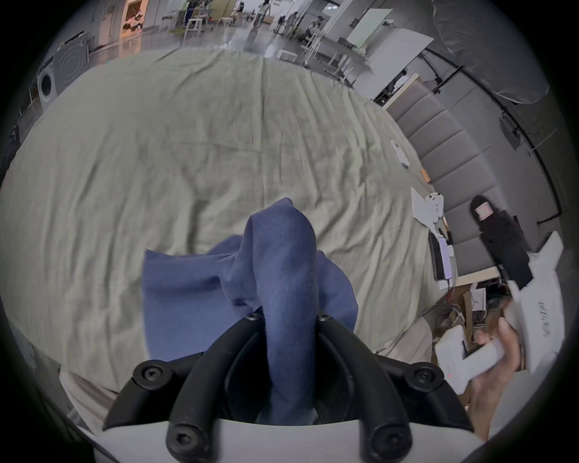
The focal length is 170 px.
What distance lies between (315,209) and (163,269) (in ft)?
0.776

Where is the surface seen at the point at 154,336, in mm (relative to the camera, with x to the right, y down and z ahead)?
(-146, 113, 124)

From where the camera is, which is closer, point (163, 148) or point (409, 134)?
point (163, 148)

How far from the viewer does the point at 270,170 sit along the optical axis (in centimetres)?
27.3

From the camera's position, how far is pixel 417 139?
2.270ft

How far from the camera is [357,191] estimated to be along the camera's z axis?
0.351 metres

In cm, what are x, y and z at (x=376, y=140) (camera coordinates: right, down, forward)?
(32.0, -33.7, 52.2)

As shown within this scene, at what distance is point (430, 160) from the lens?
0.644 m

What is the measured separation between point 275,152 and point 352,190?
0.177 m

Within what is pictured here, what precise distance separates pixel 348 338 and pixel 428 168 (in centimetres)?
99.3

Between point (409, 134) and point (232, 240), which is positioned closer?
point (232, 240)

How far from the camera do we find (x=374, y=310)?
26.1cm

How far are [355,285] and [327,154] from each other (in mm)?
281

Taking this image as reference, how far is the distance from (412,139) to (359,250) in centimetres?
91.1

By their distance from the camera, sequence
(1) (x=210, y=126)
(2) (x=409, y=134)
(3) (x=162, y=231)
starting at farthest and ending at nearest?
(2) (x=409, y=134), (1) (x=210, y=126), (3) (x=162, y=231)

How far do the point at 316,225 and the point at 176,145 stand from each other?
0.871 feet

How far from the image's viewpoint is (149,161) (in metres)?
0.191

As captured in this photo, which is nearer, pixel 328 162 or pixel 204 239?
pixel 204 239

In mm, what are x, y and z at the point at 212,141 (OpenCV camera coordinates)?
(-131, -154, 246)

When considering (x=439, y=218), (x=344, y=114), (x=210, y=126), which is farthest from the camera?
(x=439, y=218)

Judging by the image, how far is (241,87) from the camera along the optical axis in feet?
1.120

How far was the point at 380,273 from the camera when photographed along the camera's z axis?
0.295m

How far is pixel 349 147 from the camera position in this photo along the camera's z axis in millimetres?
409
